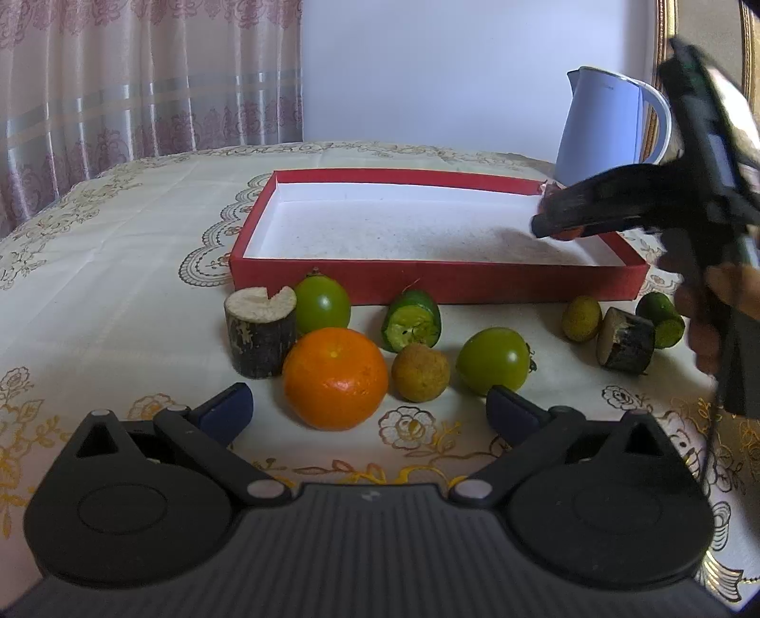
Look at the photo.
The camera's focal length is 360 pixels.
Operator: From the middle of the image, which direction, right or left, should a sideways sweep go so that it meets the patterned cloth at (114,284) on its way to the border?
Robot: left
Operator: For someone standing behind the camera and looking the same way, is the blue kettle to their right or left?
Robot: right
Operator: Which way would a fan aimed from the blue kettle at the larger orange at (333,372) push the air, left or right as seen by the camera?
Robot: left
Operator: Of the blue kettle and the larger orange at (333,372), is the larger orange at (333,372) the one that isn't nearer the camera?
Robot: no
